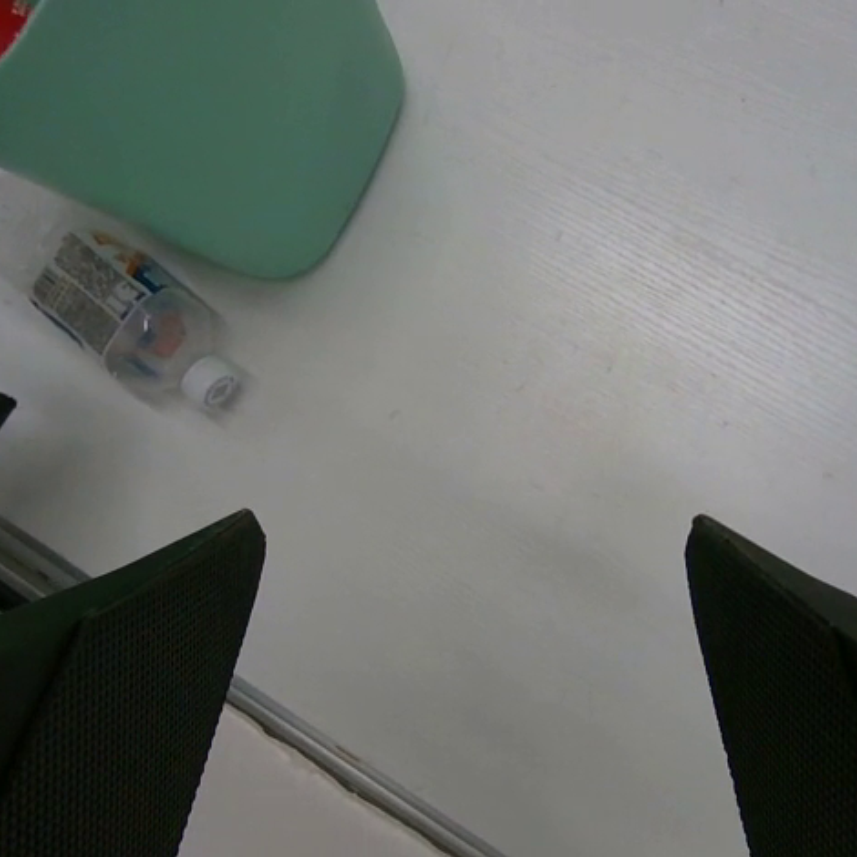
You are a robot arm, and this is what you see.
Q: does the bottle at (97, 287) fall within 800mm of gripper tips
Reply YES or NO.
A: YES
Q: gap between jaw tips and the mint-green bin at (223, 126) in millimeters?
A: 250mm
